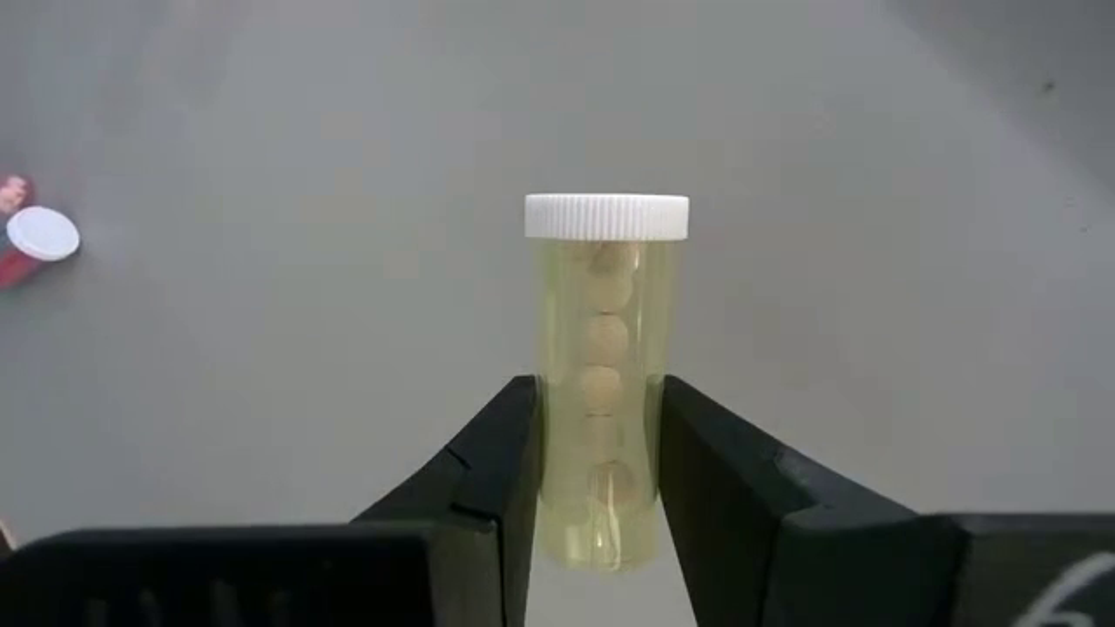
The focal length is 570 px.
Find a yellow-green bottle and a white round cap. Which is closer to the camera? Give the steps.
Yellow-green bottle: at (610, 234), depth ≈ 8.6 cm
White round cap: at (44, 235), depth ≈ 27.1 cm
Comparison: 8.6 < 27.1
Answer: yellow-green bottle
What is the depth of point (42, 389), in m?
0.292
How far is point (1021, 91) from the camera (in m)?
0.170
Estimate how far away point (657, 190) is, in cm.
20.2
